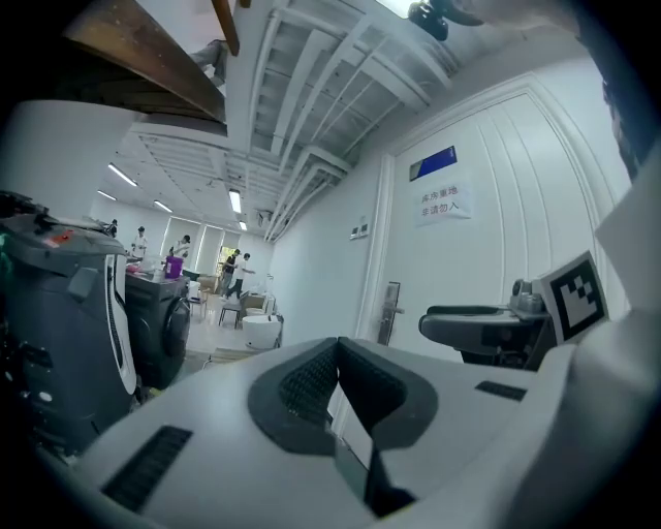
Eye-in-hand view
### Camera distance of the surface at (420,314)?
It's 0.59 m away.

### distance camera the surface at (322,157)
Close to 1.33 m.

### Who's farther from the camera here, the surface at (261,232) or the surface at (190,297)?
The more distant is the surface at (261,232).

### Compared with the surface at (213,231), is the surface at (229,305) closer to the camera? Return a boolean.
True

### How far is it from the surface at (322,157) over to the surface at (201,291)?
That's roughly 3.31 m.

